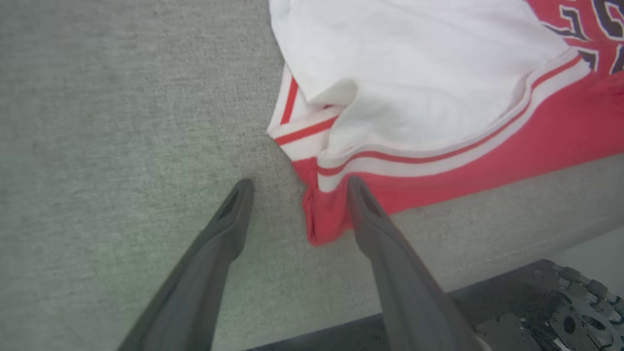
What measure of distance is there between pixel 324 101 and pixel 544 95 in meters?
0.124

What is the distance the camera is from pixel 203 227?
9.8cm

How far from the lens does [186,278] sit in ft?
0.209

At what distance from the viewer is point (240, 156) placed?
0.103 metres

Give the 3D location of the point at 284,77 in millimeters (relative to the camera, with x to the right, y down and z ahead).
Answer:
(-12, -41, 109)

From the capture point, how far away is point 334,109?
4.27 inches

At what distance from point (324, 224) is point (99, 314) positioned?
99 mm

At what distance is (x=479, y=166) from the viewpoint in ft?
0.402

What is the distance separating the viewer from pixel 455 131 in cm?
11.7

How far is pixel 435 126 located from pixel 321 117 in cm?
5.6

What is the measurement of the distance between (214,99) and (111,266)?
0.262 ft

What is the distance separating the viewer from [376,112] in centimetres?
10.8

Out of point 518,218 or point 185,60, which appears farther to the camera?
point 518,218

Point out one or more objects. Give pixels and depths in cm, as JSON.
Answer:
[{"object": "white sleeve", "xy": [414, 73], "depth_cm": 11.8}]

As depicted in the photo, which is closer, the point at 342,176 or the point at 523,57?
the point at 342,176

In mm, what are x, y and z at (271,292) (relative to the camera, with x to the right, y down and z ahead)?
(-18, 55, 103)

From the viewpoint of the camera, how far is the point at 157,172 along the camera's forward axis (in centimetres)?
9.7
